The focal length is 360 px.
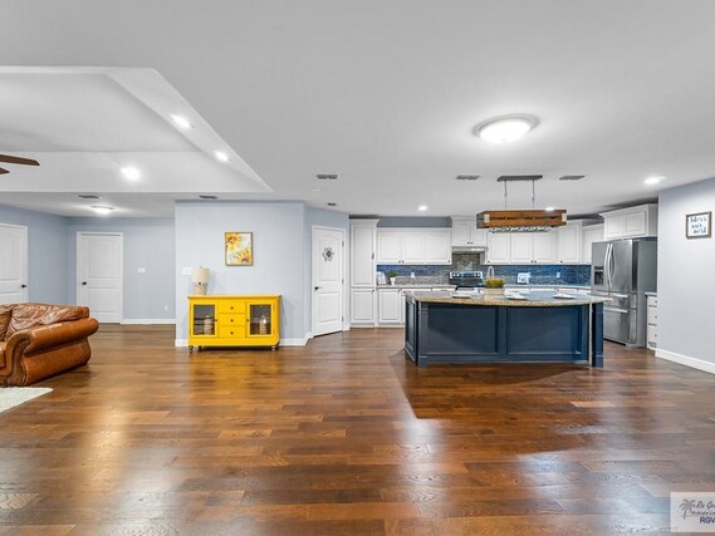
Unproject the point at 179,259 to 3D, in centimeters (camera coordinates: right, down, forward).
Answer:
(-289, -14, 583)

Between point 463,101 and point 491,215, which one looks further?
point 491,215

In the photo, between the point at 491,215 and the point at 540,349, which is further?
the point at 540,349

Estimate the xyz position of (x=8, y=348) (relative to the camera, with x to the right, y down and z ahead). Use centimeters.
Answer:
(-367, 85, 381)

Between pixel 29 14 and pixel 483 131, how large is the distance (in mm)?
2627

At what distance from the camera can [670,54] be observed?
5.78 ft

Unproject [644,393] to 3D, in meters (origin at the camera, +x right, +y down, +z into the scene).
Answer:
(2.91, 1.28, 3.60)

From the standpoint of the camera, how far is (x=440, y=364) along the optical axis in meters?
4.69

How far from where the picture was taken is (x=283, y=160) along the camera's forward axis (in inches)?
143

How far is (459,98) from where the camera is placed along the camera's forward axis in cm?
227

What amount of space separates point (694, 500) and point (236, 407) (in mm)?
3258

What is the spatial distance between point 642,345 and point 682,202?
2363 mm

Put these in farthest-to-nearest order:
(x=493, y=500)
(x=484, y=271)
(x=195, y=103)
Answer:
1. (x=484, y=271)
2. (x=195, y=103)
3. (x=493, y=500)

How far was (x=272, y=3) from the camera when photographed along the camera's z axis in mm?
1462

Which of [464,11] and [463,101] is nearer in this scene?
[464,11]

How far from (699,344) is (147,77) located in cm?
635

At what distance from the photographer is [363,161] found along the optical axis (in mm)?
3642

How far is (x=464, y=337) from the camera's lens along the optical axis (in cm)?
477

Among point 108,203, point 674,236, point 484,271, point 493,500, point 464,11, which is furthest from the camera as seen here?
point 484,271

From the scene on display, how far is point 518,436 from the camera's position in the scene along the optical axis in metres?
2.69

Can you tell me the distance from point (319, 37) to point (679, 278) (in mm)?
5484

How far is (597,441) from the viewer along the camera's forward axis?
2.62 meters

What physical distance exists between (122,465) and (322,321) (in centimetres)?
445
